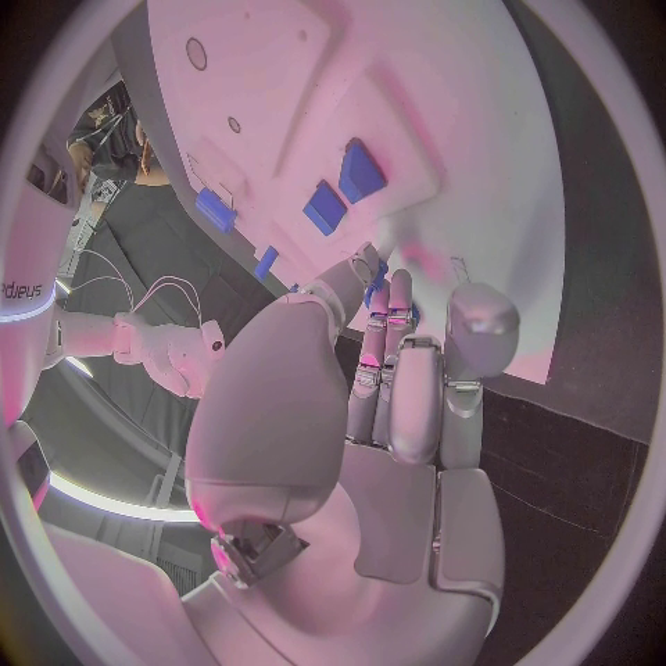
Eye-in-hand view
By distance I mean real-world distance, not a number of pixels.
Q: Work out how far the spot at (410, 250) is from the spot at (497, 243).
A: Approximately 5.5 centimetres
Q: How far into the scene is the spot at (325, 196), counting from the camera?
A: Approximately 10.5 centimetres
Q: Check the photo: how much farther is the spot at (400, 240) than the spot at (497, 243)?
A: Approximately 4.5 centimetres
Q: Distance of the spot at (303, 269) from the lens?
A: Approximately 24.8 centimetres
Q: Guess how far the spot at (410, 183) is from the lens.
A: Approximately 7.4 centimetres
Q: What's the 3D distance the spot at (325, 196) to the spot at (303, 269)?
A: Approximately 14.8 centimetres
